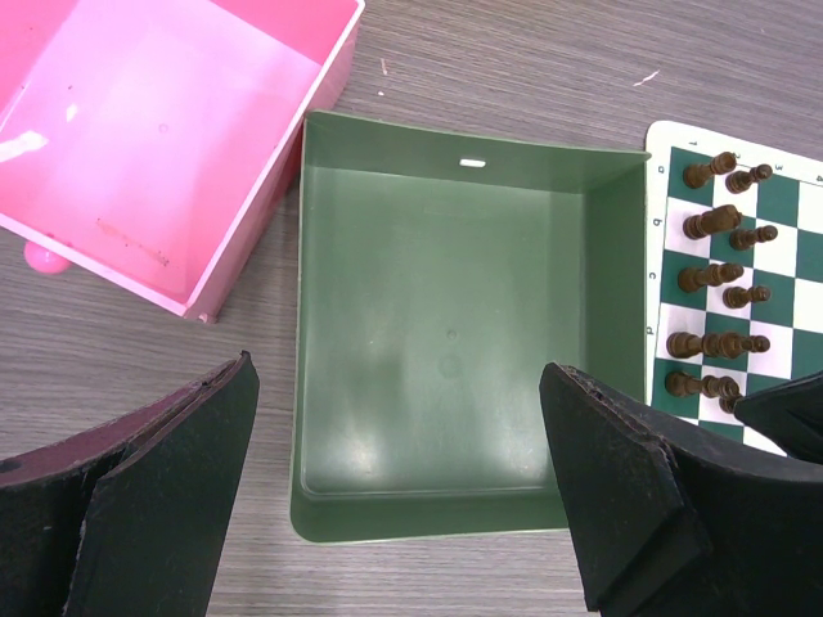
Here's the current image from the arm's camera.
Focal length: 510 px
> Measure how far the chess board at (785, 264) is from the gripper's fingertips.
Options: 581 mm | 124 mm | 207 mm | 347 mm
347 mm
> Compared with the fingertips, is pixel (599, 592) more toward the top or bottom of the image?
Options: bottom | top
bottom
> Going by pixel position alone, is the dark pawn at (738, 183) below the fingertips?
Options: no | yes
no
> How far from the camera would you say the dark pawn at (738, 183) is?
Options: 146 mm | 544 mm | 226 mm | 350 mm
350 mm
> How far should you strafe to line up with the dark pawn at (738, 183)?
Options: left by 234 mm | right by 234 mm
right by 234 mm
